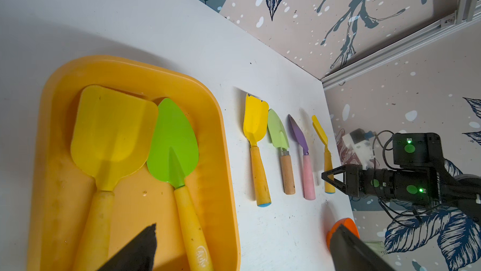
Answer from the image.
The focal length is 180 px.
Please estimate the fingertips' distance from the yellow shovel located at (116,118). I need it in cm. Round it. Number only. 18
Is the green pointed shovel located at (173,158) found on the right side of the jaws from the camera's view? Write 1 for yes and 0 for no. 0
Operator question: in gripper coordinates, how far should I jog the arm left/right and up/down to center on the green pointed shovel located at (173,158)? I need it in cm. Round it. 9 left / 5 down
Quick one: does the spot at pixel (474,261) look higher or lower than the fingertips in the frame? lower
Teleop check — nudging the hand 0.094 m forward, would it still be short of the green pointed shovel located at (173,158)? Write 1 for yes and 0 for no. 1
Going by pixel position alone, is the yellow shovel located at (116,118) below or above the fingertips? above
